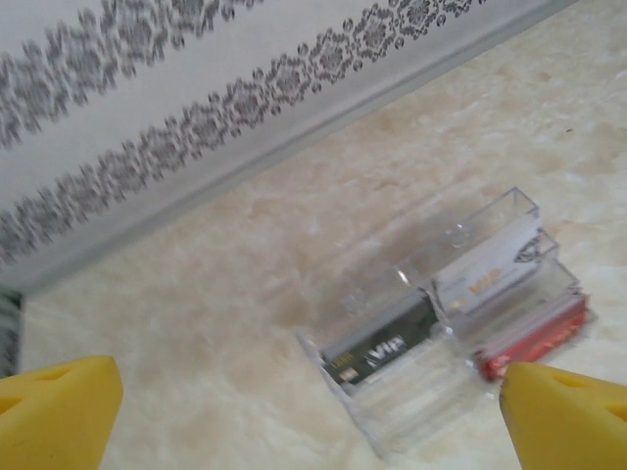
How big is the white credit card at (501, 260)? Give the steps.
Real span ≈ 8.8 cm
Endpoints: (439, 302), (539, 235)
Apparent span = √((539 - 439)² + (302 - 235)²) = 120 px
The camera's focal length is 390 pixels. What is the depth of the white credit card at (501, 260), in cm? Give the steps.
Depth = focal length · real span / apparent span = 390 · 8.8 / 120 = 28.6 cm
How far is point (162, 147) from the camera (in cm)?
47.9
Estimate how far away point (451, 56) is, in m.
0.510
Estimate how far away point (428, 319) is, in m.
0.277
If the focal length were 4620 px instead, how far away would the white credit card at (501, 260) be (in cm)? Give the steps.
Depth = focal length · real span / apparent span = 4620 · 8.8 / 120 = 338.8 cm
